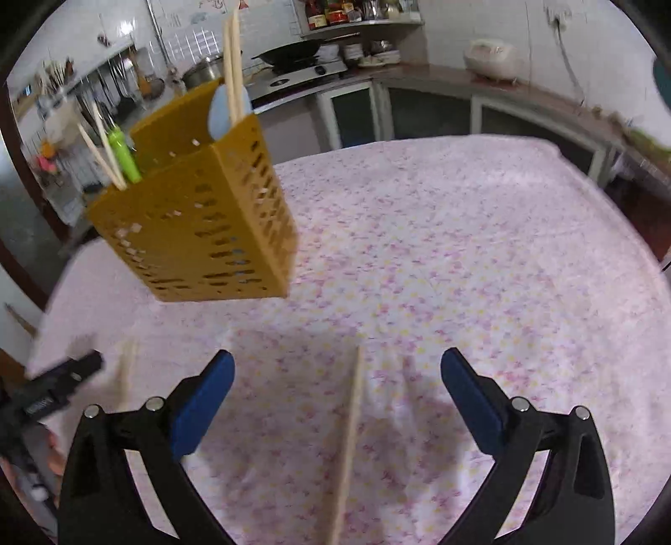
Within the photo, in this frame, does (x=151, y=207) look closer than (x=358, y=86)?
Yes

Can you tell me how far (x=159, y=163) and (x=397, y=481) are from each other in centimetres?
30.8

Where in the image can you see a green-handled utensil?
[124,154]

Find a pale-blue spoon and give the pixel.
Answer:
(220, 112)

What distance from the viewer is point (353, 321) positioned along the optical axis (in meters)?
0.180

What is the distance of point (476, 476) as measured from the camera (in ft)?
0.316

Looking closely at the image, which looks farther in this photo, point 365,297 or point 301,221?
point 301,221

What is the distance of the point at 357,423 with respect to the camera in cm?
13.5

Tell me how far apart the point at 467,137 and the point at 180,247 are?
1.376 feet

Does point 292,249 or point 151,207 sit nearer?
point 151,207

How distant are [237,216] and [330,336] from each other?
0.329 ft

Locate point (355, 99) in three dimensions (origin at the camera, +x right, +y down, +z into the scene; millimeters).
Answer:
(91, -823, 1008)

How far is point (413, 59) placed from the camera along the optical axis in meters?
1.177

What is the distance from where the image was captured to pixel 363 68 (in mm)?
1128

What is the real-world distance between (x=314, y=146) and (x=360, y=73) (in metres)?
0.474

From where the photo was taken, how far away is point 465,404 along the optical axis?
8.3cm

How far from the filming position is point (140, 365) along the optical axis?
183mm

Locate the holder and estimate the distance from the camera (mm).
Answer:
(196, 226), 151 mm

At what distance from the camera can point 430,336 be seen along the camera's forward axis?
0.161m

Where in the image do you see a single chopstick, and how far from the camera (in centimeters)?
[350,439], 12.8 centimeters

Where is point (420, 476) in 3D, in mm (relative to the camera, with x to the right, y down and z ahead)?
(47, 112, 106)
